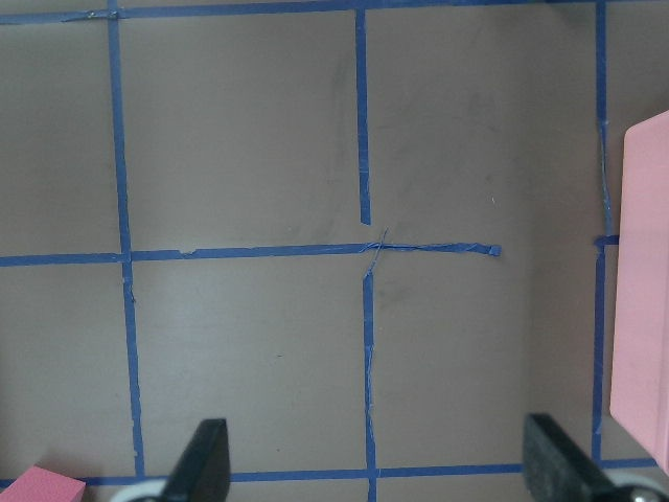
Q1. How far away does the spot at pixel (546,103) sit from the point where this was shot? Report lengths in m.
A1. Roughly 0.473 m

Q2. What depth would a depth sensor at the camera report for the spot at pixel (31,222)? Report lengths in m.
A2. Roughly 0.485 m

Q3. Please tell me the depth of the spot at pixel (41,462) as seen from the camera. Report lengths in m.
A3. Roughly 0.507 m

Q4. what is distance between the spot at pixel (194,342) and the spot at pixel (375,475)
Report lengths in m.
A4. Roughly 0.233 m

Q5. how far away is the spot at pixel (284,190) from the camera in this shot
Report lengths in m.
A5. Roughly 0.481 m

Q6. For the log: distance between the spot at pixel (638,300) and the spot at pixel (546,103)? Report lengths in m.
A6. Roughly 0.207 m

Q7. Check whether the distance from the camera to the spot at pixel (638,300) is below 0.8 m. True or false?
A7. True

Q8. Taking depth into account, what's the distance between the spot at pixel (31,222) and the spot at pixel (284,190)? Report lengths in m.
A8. Roughly 0.256 m

